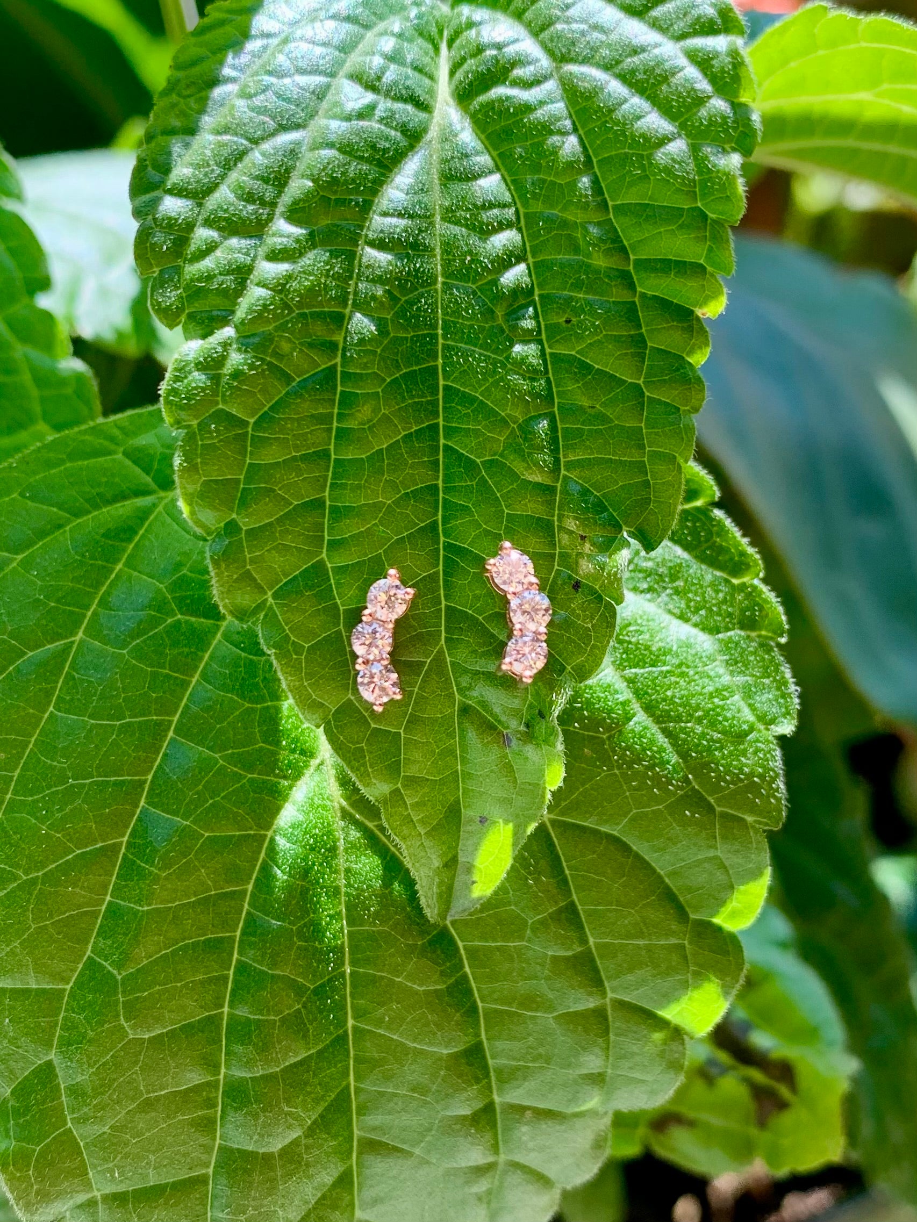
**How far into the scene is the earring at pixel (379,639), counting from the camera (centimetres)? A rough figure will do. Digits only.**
13

